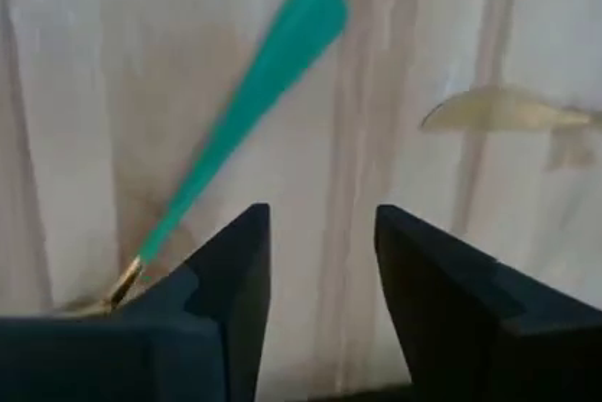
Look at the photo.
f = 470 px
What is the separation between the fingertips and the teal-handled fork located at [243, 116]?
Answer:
approx. 67mm
